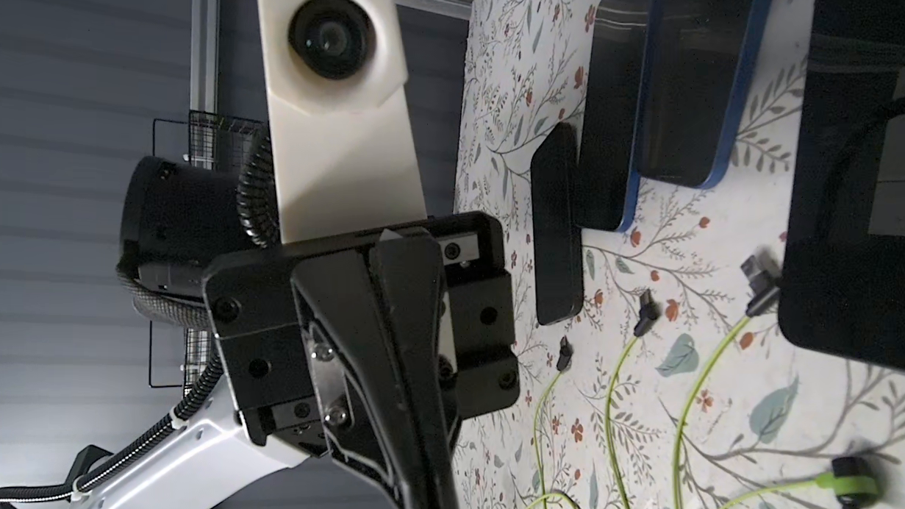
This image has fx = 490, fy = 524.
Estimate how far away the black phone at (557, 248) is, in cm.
38.9
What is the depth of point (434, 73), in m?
0.80
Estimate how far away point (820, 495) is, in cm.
18.5
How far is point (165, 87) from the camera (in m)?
0.70
